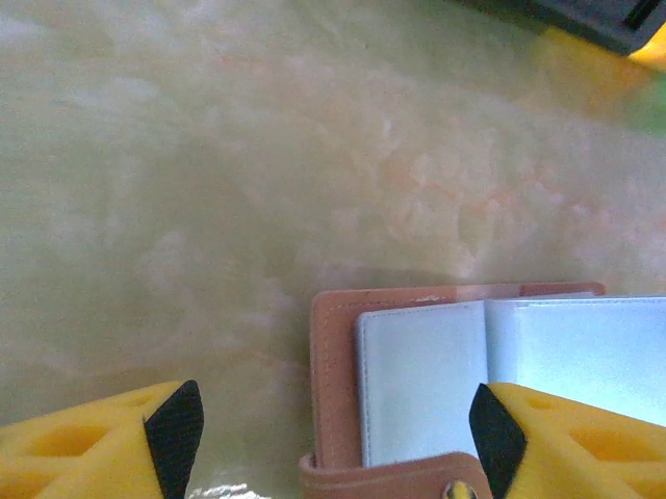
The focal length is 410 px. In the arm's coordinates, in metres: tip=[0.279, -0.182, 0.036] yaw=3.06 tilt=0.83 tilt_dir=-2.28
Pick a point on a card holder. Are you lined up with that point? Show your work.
Card holder: at (334, 473)
Where the gripper would land if lowered straight down: (306, 367)
Offset right in the image ≈ 0.002 m
Offset up in the image ≈ -0.023 m
Image right, in the arm's axes = (cos(yaw), sin(yaw)) = (cos(3.06), sin(3.06)) = (-0.997, 0.082)
Image up, in the arm's axes = (-sin(yaw), cos(yaw)) = (-0.082, -0.997)
Move = offset right × image right + offset up × image up = 0.002 × (-0.997, 0.082) + (-0.023) × (-0.082, -0.997) = (0.000, 0.023) m
New position = tip + move = (0.279, -0.182) + (0.000, 0.023) = (0.279, -0.159) m
Distance to move = √(0.000² + 0.023²) = 0.023 m
Lined up (within 0.02 m)? 0.023 ≥ 0.02, so no
